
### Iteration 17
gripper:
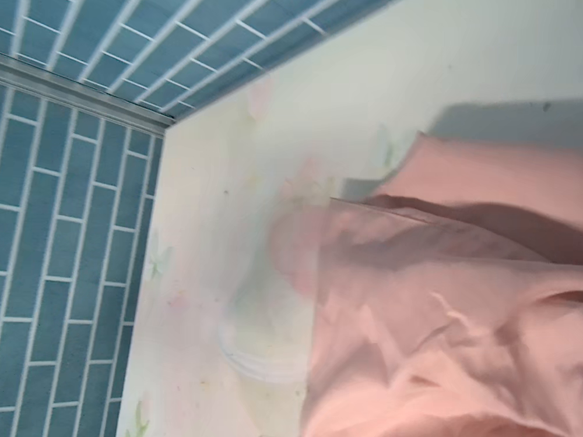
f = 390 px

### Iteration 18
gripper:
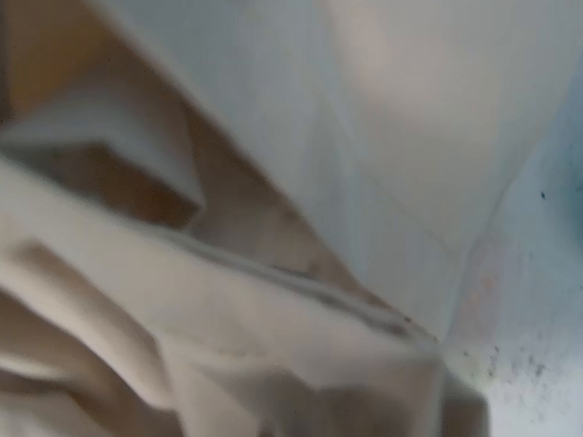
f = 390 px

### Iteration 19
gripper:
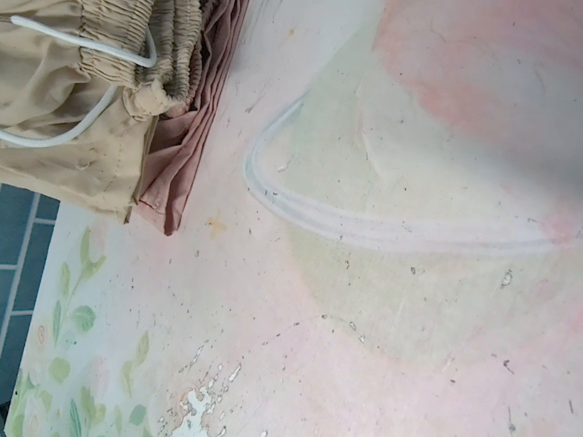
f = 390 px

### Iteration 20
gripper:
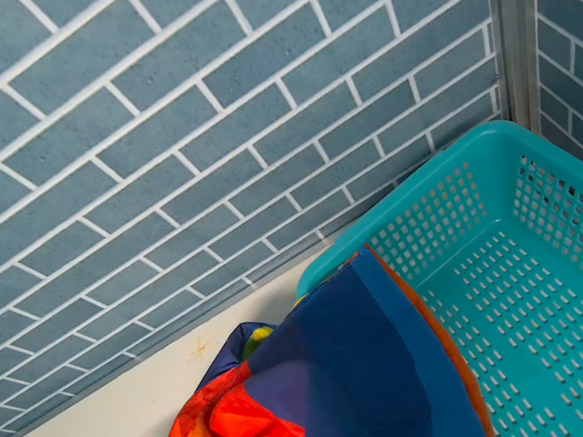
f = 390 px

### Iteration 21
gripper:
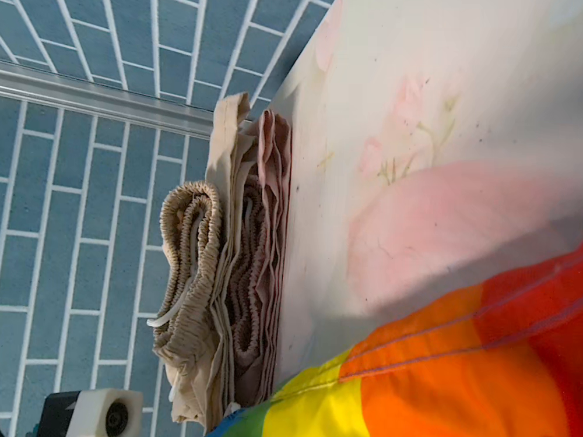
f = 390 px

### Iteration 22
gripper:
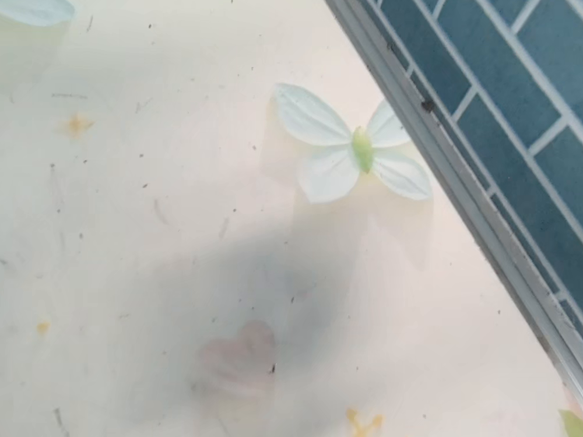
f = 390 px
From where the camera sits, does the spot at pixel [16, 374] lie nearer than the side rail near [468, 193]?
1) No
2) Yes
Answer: 2
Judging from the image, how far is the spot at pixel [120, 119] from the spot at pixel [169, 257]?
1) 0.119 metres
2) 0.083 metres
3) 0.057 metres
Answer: 2
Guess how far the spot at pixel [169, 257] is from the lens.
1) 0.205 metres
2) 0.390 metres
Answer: 1
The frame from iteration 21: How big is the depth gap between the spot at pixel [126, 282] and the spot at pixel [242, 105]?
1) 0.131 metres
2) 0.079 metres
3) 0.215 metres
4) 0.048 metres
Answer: 3
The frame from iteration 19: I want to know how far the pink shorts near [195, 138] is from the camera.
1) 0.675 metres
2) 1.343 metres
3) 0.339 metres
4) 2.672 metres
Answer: 3
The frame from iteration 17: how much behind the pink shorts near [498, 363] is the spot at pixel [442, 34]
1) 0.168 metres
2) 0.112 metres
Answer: 2
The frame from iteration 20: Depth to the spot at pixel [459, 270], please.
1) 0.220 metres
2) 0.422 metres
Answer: 2
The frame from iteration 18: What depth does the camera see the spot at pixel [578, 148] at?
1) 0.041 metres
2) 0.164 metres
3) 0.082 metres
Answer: 2
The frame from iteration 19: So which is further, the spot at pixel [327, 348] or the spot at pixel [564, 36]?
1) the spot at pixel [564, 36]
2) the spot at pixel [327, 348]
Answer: 2
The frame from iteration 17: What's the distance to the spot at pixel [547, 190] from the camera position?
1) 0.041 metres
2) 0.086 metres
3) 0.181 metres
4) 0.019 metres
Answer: 3
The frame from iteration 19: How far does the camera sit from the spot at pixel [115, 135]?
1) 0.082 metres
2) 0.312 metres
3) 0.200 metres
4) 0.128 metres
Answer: 2
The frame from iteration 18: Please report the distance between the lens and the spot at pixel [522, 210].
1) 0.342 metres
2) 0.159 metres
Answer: 2
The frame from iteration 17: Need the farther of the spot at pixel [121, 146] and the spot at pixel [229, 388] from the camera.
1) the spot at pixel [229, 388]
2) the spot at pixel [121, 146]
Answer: 2
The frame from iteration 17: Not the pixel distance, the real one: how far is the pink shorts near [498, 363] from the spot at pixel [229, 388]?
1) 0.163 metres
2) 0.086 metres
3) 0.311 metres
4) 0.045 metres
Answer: 3
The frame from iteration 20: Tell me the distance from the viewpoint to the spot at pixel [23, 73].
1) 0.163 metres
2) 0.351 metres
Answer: 2
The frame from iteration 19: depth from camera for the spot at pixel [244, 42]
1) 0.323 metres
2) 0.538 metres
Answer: 1
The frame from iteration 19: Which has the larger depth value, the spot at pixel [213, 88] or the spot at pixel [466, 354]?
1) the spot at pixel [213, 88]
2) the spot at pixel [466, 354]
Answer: 1
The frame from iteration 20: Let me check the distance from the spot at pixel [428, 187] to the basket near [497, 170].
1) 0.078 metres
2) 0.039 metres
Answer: 1
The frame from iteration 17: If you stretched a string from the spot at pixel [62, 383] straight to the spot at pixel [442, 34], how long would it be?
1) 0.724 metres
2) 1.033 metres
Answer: 1
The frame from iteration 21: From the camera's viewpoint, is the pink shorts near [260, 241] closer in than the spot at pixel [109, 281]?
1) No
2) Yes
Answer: 2
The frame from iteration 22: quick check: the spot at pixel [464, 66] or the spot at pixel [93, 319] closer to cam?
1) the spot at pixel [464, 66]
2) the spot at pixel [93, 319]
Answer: 2
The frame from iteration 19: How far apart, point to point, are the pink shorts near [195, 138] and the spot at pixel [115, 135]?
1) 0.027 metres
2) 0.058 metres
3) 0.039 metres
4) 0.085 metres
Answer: 2
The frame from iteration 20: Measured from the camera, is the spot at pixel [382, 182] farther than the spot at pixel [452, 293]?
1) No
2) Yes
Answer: 2
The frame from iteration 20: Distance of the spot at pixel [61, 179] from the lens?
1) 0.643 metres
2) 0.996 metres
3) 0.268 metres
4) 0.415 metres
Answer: 4
